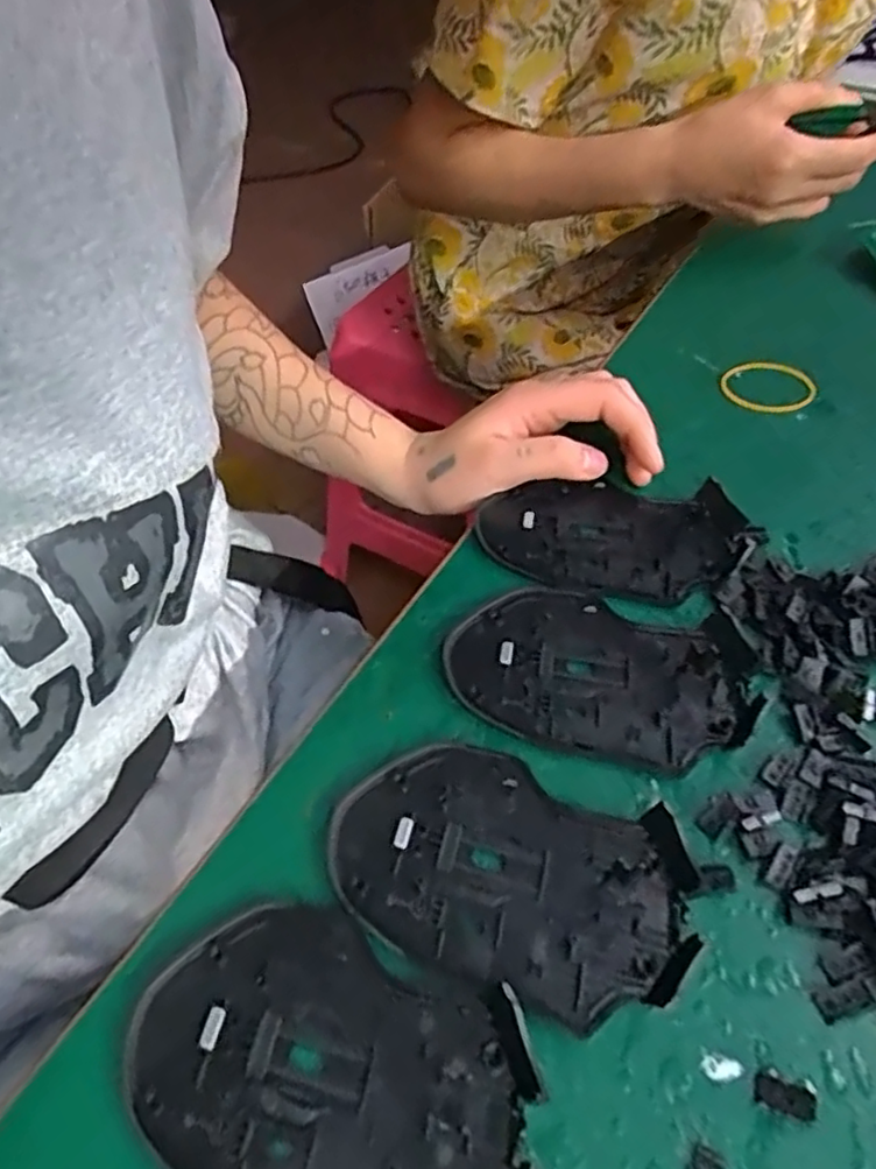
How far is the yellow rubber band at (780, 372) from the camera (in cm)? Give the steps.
Opposite edges: (717, 384), (818, 391)
Real size ≈ 5.6 cm
Size in pixels = sqrt((818 - 717)^2 + (391 - 384)^2) = 101 px
Focal length ≈ 750 px
Depth = focal length * real size / size in pixels = 750 * 5.6 / 101 = 41.6 cm
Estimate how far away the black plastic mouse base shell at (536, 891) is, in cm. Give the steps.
Opposite edges: (345, 797), (687, 972)
Real size ≈ 12.6 cm
Size in pixels = sqrt((687 - 345)^2 + (972 - 797)^2) = 384 px
Depth = focal length * real size / size in pixels = 750 * 12.6 / 384 = 24.6 cm
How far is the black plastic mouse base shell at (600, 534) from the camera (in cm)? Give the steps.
Opposite edges: (475, 536), (762, 532)
Real size ≈ 13.2 cm
Size in pixels = sqrt((762 - 475)^2 + (536 - 532)^2) = 287 px
Depth = focal length * real size / size in pixels = 750 * 13.2 / 287 = 34.5 cm
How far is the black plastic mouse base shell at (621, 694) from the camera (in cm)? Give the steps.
Opposite edges: (446, 637), (751, 731)
Real size ≈ 12.6 cm
Size in pixels = sqrt((751 - 446)^2 + (731 - 637)^2) = 319 px
Depth = focal length * real size / size in pixels = 750 * 12.6 / 319 = 29.6 cm
